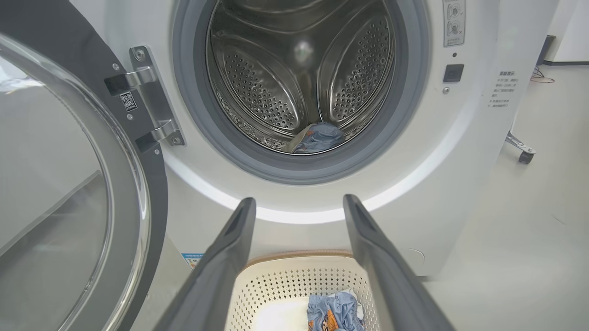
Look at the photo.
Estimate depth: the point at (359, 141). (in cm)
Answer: Roughly 36.7 centimetres.
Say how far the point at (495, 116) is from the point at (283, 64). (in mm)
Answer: Roughly 506 millimetres.
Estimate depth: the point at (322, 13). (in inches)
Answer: Roughly 21.9 inches.
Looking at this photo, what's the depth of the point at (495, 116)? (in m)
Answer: Roughly 0.307 metres.
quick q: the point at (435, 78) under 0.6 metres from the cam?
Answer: Yes.
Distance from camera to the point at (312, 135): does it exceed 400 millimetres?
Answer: Yes.
